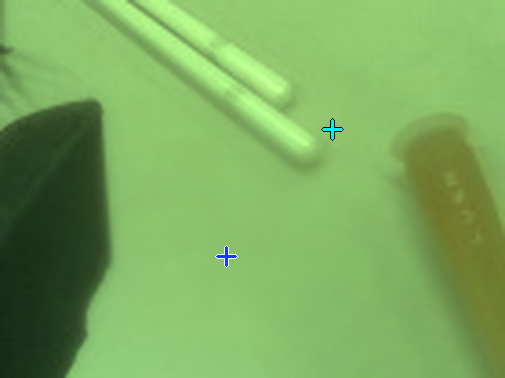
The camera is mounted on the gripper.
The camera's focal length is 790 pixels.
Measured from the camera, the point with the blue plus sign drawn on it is 21 cm away.
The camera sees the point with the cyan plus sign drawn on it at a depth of 23 cm.
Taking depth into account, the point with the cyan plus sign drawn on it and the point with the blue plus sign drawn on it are 5 cm apart.
